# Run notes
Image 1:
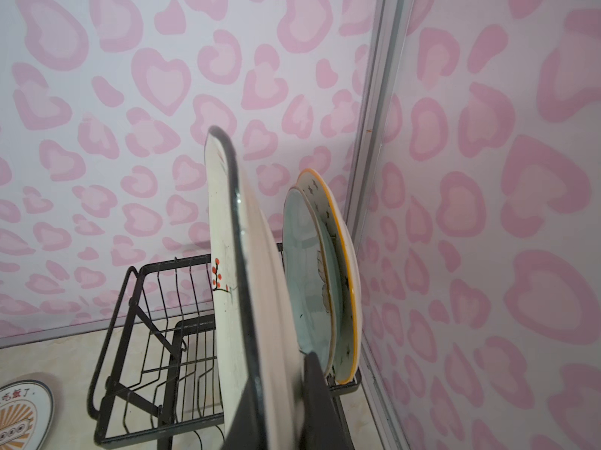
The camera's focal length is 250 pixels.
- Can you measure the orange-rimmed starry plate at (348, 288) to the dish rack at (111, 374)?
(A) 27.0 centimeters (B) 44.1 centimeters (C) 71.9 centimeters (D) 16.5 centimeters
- A
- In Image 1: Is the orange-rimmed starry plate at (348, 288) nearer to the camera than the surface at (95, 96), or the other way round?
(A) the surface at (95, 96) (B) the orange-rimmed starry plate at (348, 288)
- B
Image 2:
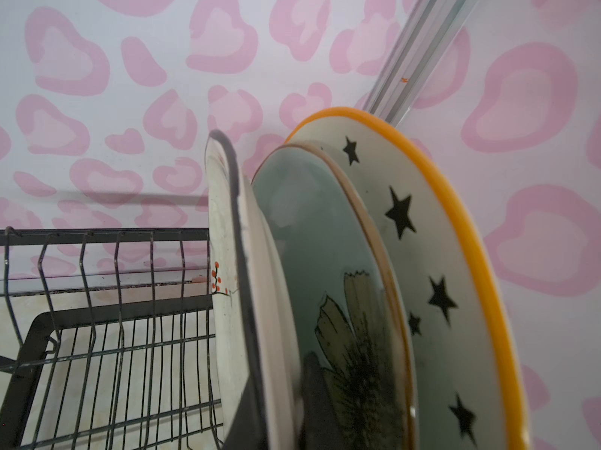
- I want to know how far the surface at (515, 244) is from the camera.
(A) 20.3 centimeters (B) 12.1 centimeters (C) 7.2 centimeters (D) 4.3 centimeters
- A
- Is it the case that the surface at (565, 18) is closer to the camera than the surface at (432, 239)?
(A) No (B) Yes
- A
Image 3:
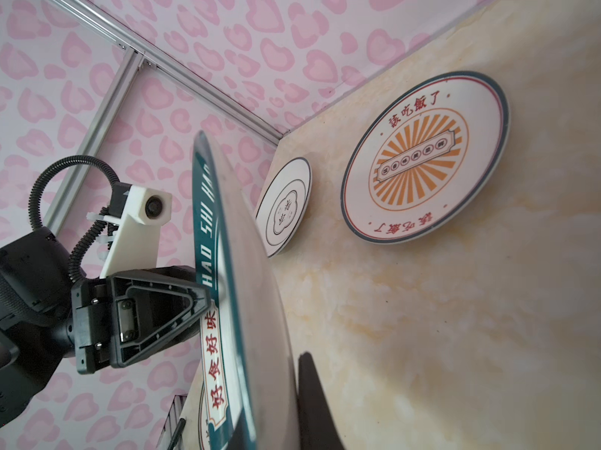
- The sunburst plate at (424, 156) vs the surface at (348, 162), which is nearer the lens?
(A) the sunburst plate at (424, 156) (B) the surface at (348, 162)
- A
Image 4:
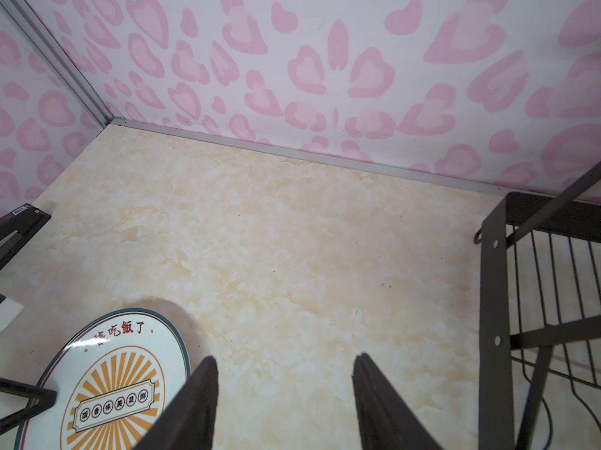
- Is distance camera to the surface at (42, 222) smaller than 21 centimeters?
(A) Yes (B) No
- B
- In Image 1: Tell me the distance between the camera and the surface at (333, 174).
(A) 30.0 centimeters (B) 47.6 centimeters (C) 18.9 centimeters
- B
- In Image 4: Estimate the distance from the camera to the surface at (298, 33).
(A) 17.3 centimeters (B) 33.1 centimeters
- B
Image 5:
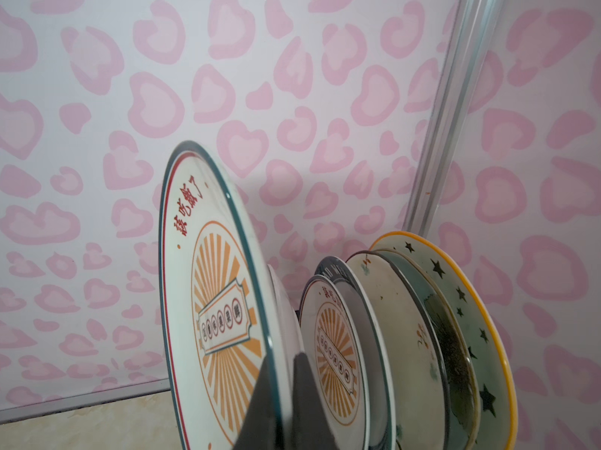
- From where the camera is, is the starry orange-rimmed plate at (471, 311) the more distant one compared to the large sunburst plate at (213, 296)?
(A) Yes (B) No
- A
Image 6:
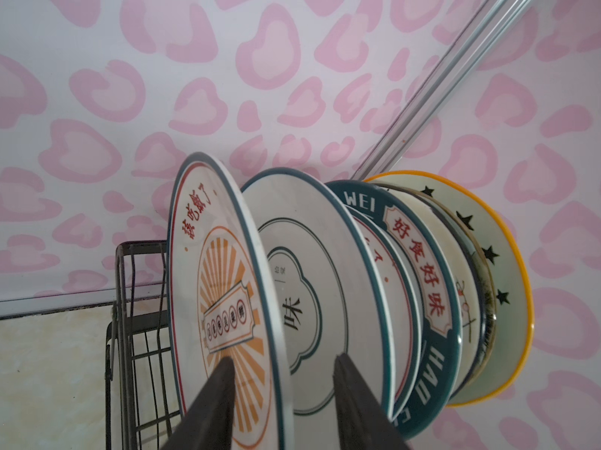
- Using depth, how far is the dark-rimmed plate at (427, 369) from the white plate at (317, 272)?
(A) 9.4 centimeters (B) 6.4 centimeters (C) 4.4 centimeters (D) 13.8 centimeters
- A
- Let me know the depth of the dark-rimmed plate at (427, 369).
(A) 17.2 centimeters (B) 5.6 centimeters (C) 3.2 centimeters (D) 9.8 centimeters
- A
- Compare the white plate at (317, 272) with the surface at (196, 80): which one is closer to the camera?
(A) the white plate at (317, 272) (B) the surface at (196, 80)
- A
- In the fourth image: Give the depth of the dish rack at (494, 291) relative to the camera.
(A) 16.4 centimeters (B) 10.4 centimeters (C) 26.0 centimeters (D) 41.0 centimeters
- C
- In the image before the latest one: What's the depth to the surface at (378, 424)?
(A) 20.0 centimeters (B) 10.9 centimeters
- A
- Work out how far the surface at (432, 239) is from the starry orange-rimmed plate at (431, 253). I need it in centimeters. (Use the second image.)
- 0.4 centimeters.
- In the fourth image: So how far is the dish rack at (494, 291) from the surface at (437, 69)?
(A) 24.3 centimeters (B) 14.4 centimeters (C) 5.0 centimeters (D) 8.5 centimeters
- A
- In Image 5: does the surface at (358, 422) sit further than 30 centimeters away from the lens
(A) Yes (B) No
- B
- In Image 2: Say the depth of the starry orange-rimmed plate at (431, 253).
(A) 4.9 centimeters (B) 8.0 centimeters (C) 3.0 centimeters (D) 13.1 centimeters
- B
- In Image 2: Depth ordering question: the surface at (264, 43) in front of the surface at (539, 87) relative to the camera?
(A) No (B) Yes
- A
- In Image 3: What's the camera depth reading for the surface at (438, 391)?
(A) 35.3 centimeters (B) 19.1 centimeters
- B
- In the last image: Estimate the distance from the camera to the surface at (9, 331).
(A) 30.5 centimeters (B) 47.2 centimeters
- A
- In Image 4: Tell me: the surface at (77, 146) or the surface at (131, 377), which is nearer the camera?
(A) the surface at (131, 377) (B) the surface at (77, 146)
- A
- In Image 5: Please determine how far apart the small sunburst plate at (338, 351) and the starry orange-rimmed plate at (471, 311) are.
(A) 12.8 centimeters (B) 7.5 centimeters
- A
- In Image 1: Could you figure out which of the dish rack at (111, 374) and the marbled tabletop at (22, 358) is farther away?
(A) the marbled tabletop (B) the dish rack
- A
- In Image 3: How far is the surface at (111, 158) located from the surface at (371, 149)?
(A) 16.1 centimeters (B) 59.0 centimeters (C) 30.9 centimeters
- B
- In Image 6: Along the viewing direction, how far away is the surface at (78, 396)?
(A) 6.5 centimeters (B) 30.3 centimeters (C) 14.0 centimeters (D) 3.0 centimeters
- B
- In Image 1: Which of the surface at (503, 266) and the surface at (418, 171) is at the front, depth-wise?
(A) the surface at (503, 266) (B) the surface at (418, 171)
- A
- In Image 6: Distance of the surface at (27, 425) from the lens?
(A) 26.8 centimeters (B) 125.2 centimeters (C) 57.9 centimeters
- A
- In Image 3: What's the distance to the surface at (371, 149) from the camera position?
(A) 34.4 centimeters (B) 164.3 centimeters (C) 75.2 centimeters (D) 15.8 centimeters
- A
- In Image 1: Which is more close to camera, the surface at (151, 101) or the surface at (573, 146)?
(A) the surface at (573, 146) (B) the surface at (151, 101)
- A
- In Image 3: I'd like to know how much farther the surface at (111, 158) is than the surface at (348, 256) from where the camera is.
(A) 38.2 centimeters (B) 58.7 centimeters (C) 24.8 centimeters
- C
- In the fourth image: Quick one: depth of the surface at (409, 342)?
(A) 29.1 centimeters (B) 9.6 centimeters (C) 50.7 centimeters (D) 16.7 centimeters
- A
